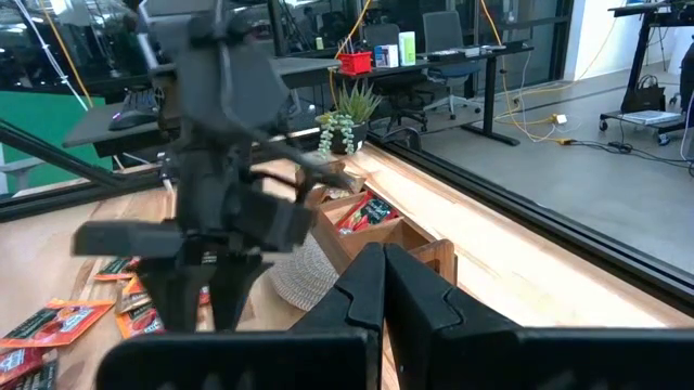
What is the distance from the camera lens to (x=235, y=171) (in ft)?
0.905

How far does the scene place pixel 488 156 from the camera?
292.7 cm

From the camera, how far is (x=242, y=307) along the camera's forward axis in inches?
12.01

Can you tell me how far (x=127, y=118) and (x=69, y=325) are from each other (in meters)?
0.731

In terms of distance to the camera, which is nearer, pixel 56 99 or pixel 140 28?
pixel 140 28

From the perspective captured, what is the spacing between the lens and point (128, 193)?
663 millimetres

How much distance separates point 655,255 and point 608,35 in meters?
4.458

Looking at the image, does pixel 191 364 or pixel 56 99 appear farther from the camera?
pixel 56 99

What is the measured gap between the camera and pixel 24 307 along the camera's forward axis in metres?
0.382

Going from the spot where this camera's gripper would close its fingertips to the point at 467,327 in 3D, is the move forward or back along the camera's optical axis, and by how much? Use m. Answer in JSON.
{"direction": "back", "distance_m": 0.052}

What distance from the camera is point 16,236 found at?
21.47 inches

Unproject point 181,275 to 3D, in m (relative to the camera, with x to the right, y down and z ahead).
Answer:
(-0.122, 0.056, 0.245)

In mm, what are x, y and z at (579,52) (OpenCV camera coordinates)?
(3097, -1983, 4773)

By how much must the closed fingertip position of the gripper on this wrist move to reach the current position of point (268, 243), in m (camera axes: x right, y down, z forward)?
(-0.074, 0.016, 0.151)

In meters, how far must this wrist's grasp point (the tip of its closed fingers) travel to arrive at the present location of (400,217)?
0.254

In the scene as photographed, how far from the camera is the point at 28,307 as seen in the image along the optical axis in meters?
0.382

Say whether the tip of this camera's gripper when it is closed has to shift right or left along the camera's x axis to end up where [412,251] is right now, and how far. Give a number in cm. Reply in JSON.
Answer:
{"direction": "right", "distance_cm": 3.5}

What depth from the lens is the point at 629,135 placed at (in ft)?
9.781

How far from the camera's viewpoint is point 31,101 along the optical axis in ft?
7.770

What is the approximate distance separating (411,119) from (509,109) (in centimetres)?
120.8

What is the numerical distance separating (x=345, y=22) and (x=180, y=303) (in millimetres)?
3672

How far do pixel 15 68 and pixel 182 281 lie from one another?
11.166ft

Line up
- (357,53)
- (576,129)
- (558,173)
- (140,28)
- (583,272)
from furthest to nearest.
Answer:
(576,129), (558,173), (357,53), (583,272), (140,28)

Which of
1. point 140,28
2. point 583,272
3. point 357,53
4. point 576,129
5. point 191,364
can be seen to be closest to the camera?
point 191,364

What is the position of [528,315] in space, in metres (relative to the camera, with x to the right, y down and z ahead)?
(0.148, 0.102, 0.297)

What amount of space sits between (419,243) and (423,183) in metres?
0.241

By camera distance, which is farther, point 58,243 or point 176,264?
point 58,243
